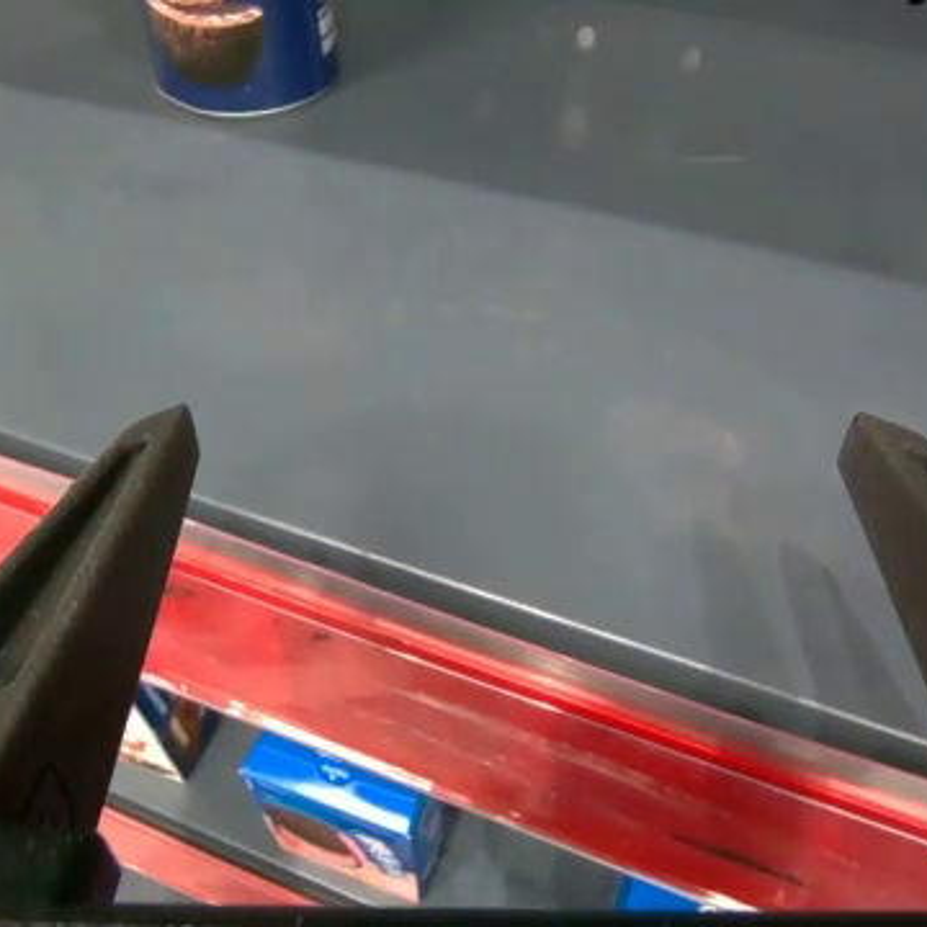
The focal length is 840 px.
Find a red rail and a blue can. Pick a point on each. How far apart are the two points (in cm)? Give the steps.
Red rail: at (701, 799), depth ≈ 15.4 cm
Blue can: at (243, 52), depth ≈ 25.5 cm
Gap across the image ≈ 21.7 cm
Depth gap = 25.5 - 15.4 = 10.1 cm
Distance = √(gap across the image² + depth gap²) = √(21.7² + 10.1²) = 23.9 cm
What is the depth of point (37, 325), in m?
0.208
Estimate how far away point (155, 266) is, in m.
0.221
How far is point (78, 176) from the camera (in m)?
0.247
